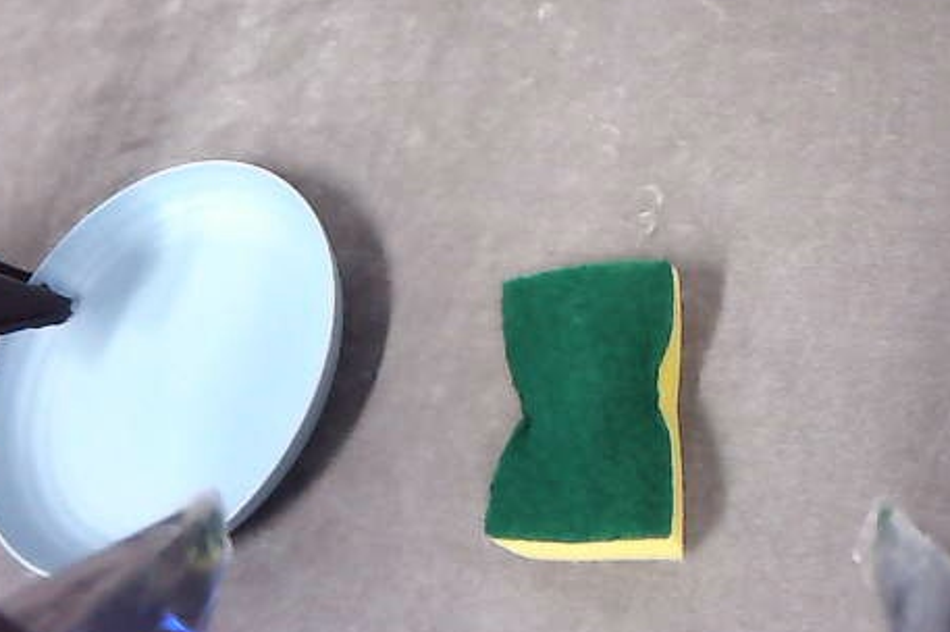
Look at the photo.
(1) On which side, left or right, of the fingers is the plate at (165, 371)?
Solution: left
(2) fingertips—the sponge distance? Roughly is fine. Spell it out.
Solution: twenty centimetres
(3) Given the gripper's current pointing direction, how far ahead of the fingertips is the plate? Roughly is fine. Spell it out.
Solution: thirty centimetres
